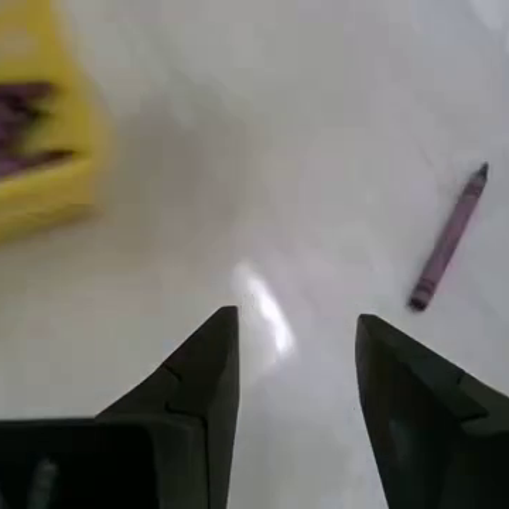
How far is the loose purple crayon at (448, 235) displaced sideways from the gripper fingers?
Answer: 3.3 inches to the right.
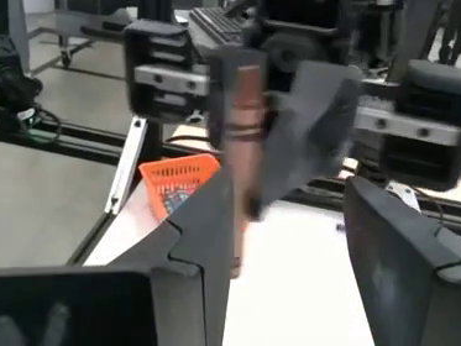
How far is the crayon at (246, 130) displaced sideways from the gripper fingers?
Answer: 0.6 inches to the left.
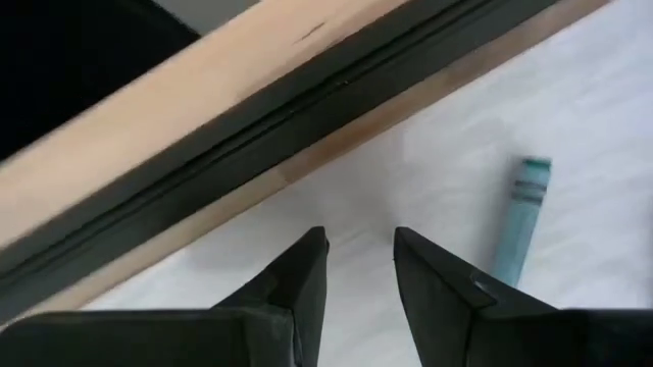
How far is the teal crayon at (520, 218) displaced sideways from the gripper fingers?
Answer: 2.2 inches to the right.
